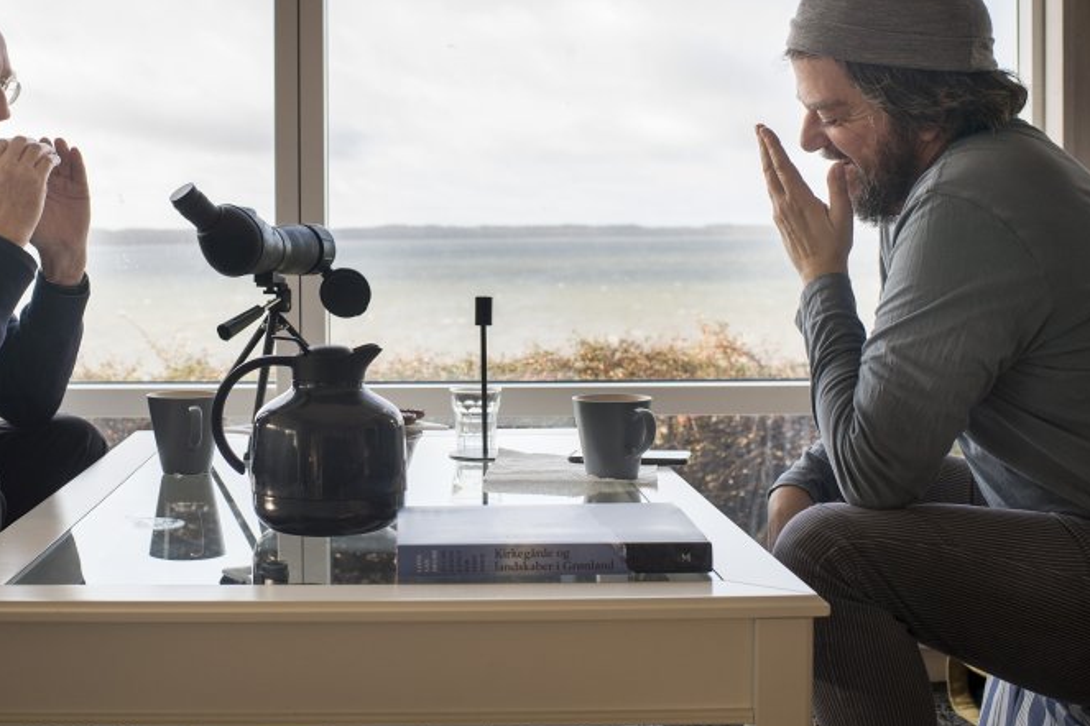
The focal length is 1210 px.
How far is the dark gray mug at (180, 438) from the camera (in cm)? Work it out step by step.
Endpoints: (180, 390), (180, 475)
Real size: about 11.3 cm
Apparent size = 475 - 390 = 85 px
Depth = focal length * real size / apparent size = 1210 * 11.3 / 85 = 160.9 cm
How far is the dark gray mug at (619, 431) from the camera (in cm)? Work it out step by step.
Endpoints: (614, 393), (614, 480)
Real size: about 11.0 cm
Apparent size = 480 - 393 = 87 px
Depth = focal length * real size / apparent size = 1210 * 11.0 / 87 = 153.0 cm
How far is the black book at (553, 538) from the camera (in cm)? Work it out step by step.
Endpoints: (395, 548), (711, 542)
Real size: about 28.2 cm
Apparent size = sqrt((711 - 395)^2 + (548 - 542)^2) = 316 px
Depth = focal length * real size / apparent size = 1210 * 28.2 / 316 = 108.0 cm
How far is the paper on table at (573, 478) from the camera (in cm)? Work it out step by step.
Endpoints: (484, 471), (657, 482)
Real size: about 22.5 cm
Apparent size = sqrt((657 - 484)^2 + (482 - 471)^2) = 173 px
Depth = focal length * real size / apparent size = 1210 * 22.5 / 173 = 157.4 cm
